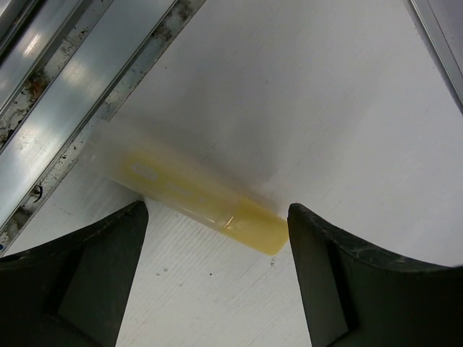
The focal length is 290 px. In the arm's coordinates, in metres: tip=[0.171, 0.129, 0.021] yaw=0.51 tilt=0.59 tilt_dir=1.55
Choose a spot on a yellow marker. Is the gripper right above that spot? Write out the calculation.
Yellow marker: pixel (153, 171)
Where the gripper would land: (215, 208)
Gap right in the image ≈ -0.029 m
Gap up in the image ≈ 0.026 m
Image right, in the arm's axes = (cos(yaw), sin(yaw)) = (cos(0.51), sin(0.51)) = (0.873, 0.488)
Image up, in the arm's axes = (-sin(yaw), cos(yaw)) = (-0.488, 0.873)
Move = gap right × image right + gap up × image up = -0.029 × (0.873, 0.488) + 0.026 × (-0.488, 0.873) = (-0.038, 0.009) m
Goal = tip + move = (0.171, 0.129) + (-0.038, 0.009) = (0.133, 0.138) m
Distance to move = √((-0.038)² + 0.009²) = 0.039 m
Lined up (within 0.02 m)? 0.039 ≥ 0.02, so no
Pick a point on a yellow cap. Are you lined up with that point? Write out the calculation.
Yellow cap: pixel (255, 227)
Where the gripper would land: (215, 208)
Gap right in the image ≈ 0.020 m
Gap up in the image ≈ -0.011 m
Image right, in the arm's axes = (cos(yaw), sin(yaw)) = (cos(0.51), sin(0.51)) = (0.873, 0.488)
Image up, in the arm's axes = (-sin(yaw), cos(yaw)) = (-0.488, 0.873)
Move = gap right × image right + gap up × image up = 0.020 × (0.873, 0.488) + (-0.011) × (-0.488, 0.873) = (0.023, 0.000) m
Goal = tip + move = (0.171, 0.129) + (0.023, 0.000) = (0.194, 0.129) m
Distance to move = √(0.023² + 0.000²) = 0.023 m
Lined up (within 0.02 m)? 0.023 ≥ 0.02, so no
